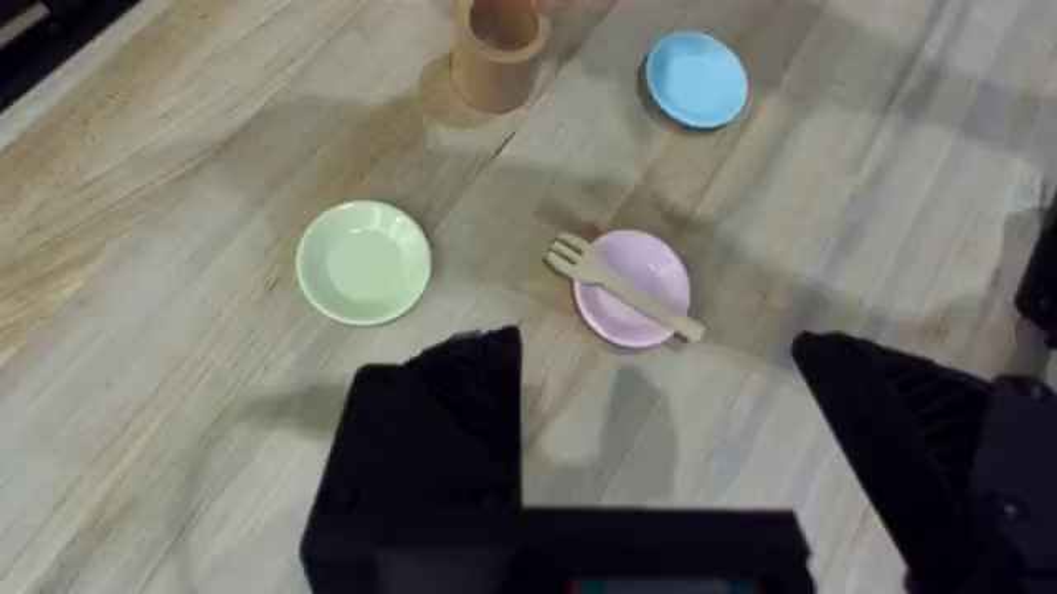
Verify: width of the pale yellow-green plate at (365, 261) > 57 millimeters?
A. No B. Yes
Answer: B.
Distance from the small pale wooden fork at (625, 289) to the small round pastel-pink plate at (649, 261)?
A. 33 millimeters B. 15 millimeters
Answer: A.
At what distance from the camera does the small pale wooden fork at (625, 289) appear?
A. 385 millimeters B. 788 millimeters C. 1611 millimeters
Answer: A.
